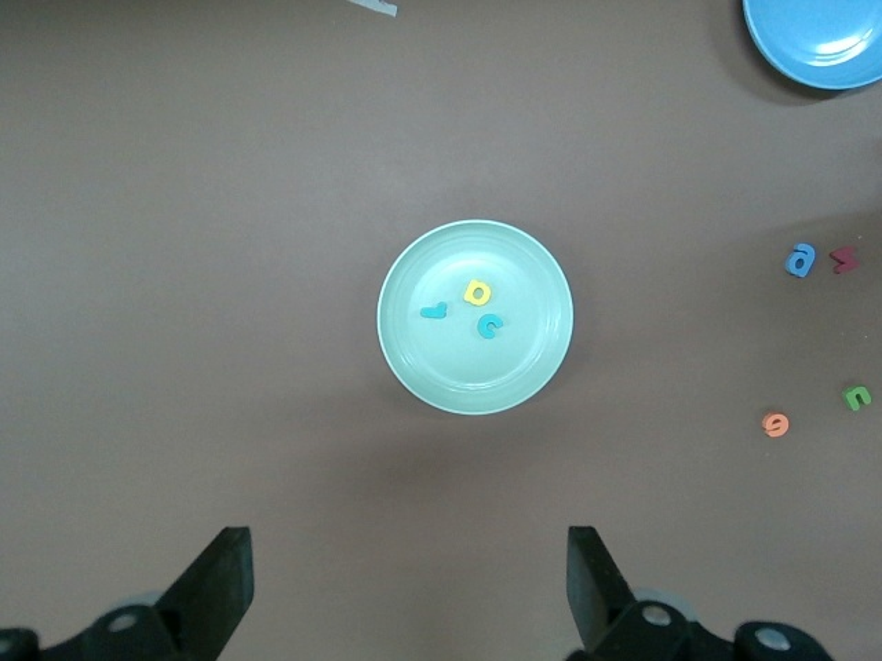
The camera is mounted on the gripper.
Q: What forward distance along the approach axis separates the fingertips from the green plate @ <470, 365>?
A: Approximately 399 mm.
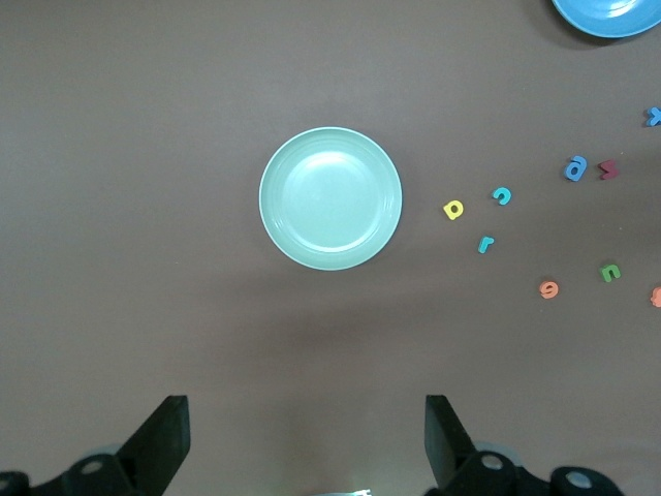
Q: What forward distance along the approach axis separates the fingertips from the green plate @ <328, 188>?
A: Approximately 416 mm.
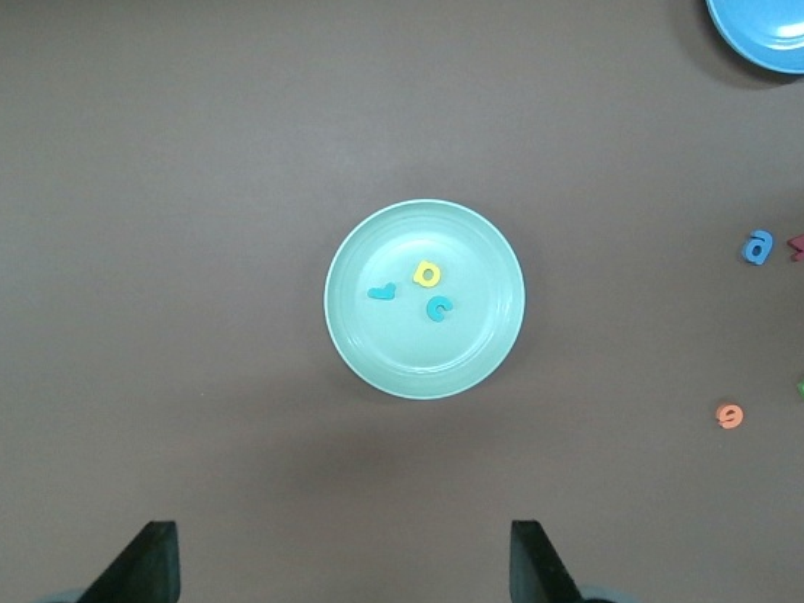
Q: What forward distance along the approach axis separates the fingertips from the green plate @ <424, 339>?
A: Approximately 415 mm.
